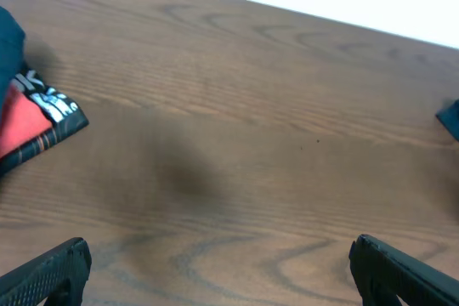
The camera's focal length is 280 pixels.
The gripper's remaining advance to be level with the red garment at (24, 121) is 0.23 meters.
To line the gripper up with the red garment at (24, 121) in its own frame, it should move 0.22 meters left and 0.03 meters down.
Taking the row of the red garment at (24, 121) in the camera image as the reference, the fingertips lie below it.
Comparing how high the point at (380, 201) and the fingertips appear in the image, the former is higher.
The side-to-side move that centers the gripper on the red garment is 0.22 meters left.
